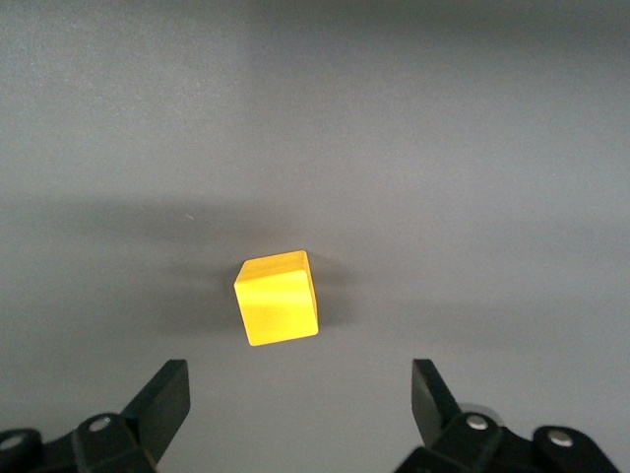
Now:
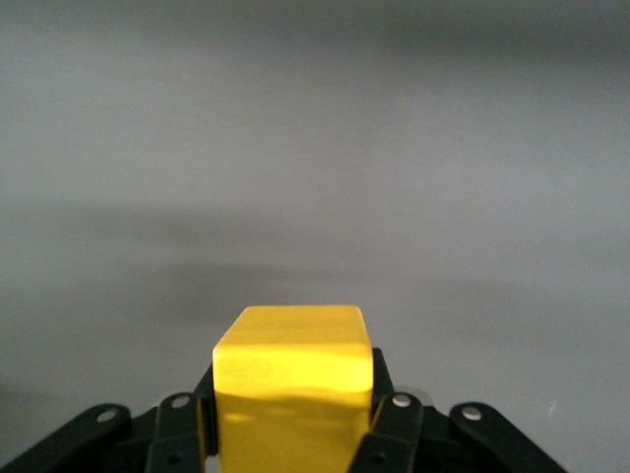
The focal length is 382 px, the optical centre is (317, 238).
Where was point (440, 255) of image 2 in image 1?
[322, 254]
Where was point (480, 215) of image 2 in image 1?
[364, 209]
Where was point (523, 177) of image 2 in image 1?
[408, 167]
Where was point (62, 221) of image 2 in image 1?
out of view
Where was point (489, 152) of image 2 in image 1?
[370, 138]
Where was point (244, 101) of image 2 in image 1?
[84, 78]
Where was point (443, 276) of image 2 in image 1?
[327, 277]
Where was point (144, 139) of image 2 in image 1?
out of view
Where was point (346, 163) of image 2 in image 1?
[208, 150]
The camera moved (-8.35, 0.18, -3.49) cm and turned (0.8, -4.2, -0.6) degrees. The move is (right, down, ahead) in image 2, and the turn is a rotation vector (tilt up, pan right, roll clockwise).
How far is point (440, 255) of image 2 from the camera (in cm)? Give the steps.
Match in image 1: (322, 254)
Lens distortion: small
Without the rotation = (322, 254) rotated by (-0.8, 4.2, 0.6) degrees = (350, 260)
Parallax in x = 350 - 440 = -90 px
Pixels from centre = 350 - 317 = 33 px
Depth = (focal length * move right - pixels from centre * move ahead) / parallax = (382 * (-8.35) - 33 * (-3.49)) / (-90) = (-3189.7 - (-115.17)) / (-90) = -3074.53 / (-90) = 34.2 cm
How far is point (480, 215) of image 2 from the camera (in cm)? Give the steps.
Match in image 1: (364, 209)
Lens distortion: small
Without the rotation = (364, 209) rotated by (-0.8, 4.2, 0.6) degrees = (393, 215)
Parallax in x = 393 - 480 = -87 px
Pixels from centre = 393 - 317 = 76 px
Depth = (focal length * move right - pixels from centre * move ahead) / parallax = (382 * (-8.35) - 76 * (-3.49)) / (-87) = (-3189.7 - (-265.24)) / (-87) = -2924.46 / (-87) = 33.6 cm
